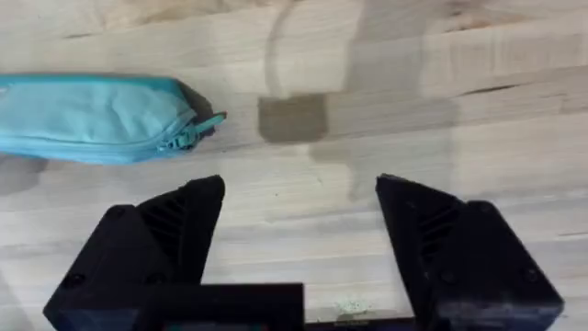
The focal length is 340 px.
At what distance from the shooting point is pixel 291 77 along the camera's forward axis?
1.087 ft

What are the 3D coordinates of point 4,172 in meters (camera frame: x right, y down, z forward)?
(-0.340, 0.013, 0.388)

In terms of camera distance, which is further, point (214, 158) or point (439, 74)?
point (214, 158)

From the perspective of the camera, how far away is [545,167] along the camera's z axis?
347mm

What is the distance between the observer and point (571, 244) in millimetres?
376

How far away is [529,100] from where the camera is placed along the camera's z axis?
1.068 feet

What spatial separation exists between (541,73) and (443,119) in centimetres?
9.6

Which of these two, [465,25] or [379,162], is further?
[379,162]

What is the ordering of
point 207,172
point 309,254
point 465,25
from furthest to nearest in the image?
point 309,254, point 207,172, point 465,25

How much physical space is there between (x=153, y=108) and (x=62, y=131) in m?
0.072

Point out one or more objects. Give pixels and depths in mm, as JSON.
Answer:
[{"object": "bag", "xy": [93, 114], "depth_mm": 281}]

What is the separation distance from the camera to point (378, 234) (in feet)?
1.267

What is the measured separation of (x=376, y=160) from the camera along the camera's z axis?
35.5 centimetres

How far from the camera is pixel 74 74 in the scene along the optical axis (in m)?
0.340

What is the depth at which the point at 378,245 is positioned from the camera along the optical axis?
0.391 metres

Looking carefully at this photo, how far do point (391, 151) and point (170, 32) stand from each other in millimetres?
250

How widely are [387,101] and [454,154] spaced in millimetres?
92

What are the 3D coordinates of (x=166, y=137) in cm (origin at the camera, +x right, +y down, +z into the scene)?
(-11.3, -2.0, 28.9)
